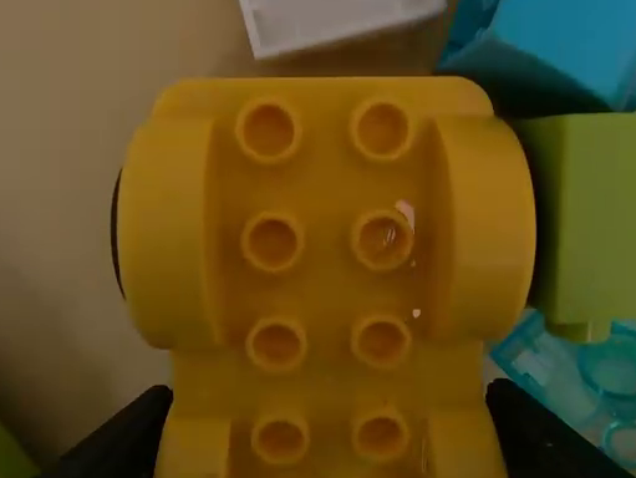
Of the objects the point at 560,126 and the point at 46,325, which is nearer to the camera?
the point at 560,126

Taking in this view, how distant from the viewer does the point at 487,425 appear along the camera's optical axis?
0.074m

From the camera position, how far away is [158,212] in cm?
6.1

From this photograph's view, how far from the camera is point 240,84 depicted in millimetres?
69

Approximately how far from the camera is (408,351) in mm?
71

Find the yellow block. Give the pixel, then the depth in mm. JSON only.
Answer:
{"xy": [326, 230], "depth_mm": 68}

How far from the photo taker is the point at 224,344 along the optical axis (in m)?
0.071

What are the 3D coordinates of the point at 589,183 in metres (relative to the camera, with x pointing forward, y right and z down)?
(0.064, 0.036, -0.007)

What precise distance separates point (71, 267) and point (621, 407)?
0.373ft

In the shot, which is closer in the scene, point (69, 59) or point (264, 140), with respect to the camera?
point (264, 140)

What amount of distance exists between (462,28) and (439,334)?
51 mm

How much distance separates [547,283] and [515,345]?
3.3cm

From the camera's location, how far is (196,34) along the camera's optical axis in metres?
0.090

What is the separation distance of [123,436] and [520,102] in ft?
0.271

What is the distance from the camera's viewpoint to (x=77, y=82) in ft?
0.300

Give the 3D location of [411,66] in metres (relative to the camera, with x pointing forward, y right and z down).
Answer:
(0.092, 0.018, -0.033)

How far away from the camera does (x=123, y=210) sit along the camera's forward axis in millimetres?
62
